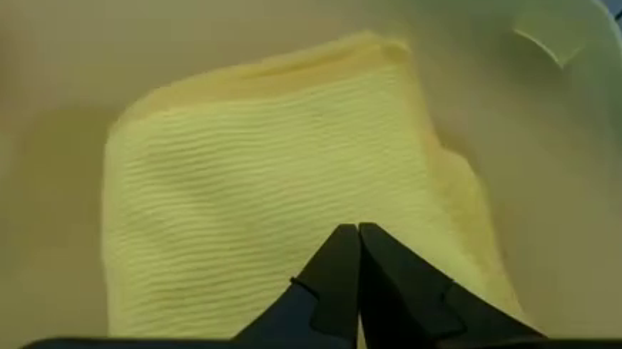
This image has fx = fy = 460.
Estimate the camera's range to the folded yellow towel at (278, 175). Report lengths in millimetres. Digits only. 125
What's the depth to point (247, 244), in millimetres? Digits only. 118
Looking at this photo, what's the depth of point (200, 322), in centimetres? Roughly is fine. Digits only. 11
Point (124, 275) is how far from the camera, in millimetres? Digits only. 112
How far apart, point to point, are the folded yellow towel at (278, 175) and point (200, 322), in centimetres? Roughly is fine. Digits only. 4
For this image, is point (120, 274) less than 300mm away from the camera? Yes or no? Yes
